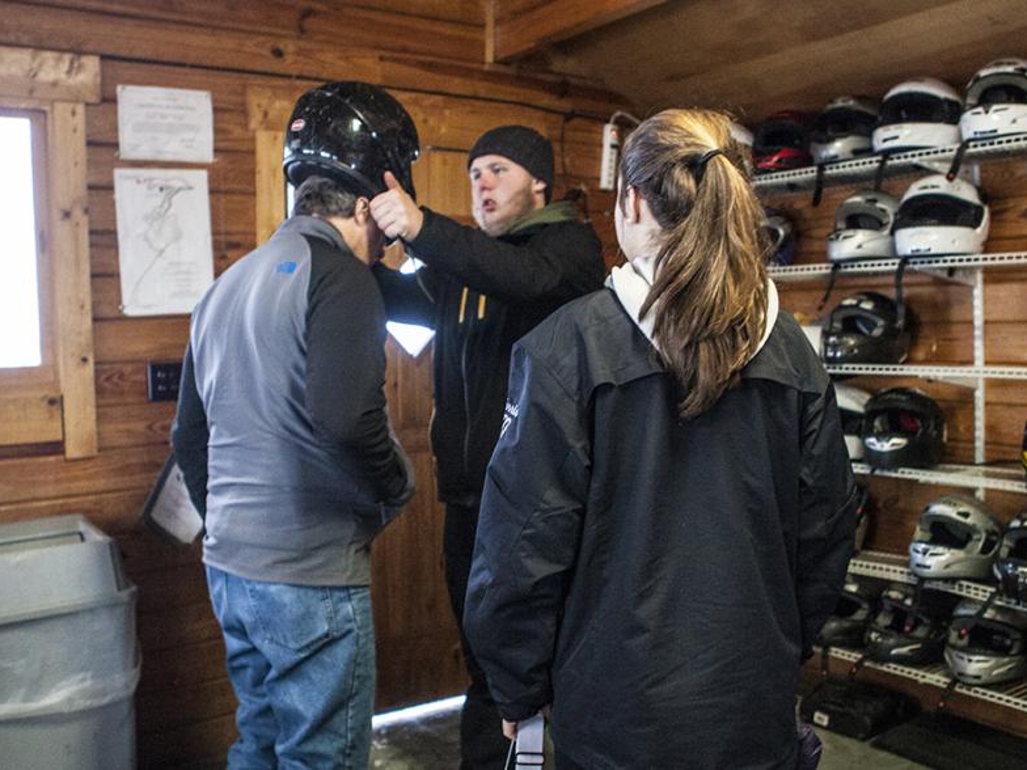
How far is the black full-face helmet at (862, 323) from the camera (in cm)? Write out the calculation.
Opposite edges: (821, 327), (914, 327)
Real size ≈ 34.7 cm
Apparent size = 914 − 821 = 93 px
Focal length ≈ 1010 px
Distance = focal length × real size ÷ apparent size = 1010 × 34.7 ÷ 93 = 376.8 cm
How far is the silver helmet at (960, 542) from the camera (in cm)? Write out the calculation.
Opposite edges: (911, 538), (1001, 538)
Real size ≈ 31.4 cm
Apparent size = 1001 − 911 = 90 px
Distance = focal length × real size ÷ apparent size = 1010 × 31.4 ÷ 90 = 352.4 cm
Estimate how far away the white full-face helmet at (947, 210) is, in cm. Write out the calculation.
Opposite edges: (895, 215), (990, 215)
Real size ≈ 33.1 cm
Apparent size = 990 − 895 = 95 px
Distance = focal length × real size ÷ apparent size = 1010 × 33.1 ÷ 95 = 351.9 cm
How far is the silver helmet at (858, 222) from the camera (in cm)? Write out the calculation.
Opposite edges: (862, 191), (862, 260)
Real size ≈ 25.5 cm
Apparent size = 260 − 191 = 69 px
Distance = focal length × real size ÷ apparent size = 1010 × 25.5 ÷ 69 = 373.3 cm
